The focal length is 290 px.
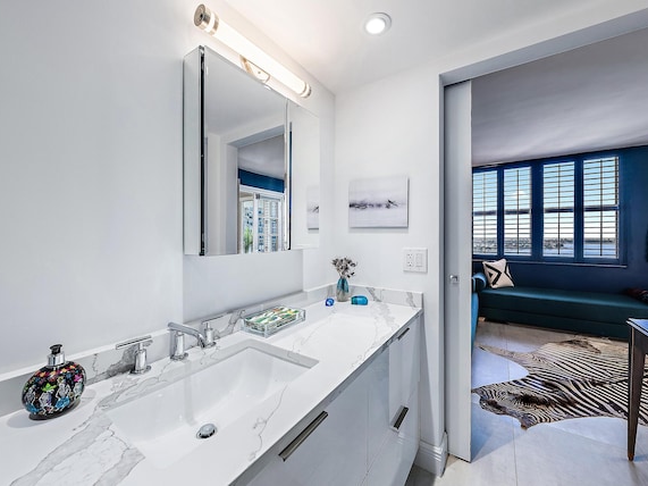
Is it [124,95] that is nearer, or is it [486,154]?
[124,95]

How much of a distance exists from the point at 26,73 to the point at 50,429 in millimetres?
827

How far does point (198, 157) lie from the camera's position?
99 cm

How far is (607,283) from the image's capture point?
158 inches

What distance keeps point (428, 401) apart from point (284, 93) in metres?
1.79

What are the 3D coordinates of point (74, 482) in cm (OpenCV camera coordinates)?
(-41, 39, 46)

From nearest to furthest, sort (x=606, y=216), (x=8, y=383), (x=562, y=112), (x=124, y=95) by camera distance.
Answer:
(x=8, y=383) < (x=124, y=95) < (x=562, y=112) < (x=606, y=216)

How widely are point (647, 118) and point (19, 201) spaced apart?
15.2 ft

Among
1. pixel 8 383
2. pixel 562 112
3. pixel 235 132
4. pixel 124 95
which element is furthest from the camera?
pixel 562 112

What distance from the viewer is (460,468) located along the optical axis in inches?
60.7

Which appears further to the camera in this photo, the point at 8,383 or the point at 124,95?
the point at 124,95

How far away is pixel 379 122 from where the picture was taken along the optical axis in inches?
66.4

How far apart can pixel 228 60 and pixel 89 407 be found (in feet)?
3.91

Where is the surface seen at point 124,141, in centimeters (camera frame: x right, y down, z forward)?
(-61, -31, 86)

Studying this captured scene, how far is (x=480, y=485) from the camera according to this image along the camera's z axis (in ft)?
4.69

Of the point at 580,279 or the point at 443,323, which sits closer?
the point at 443,323

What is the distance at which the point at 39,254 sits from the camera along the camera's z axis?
2.32ft

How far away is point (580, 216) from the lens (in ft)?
13.8

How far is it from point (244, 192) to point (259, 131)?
0.94 feet

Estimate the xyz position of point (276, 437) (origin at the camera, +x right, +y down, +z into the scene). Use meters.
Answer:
(-0.10, 0.40, 0.58)

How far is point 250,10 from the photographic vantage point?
118cm

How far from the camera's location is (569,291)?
4.10 meters

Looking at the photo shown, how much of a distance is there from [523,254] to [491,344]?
210 cm
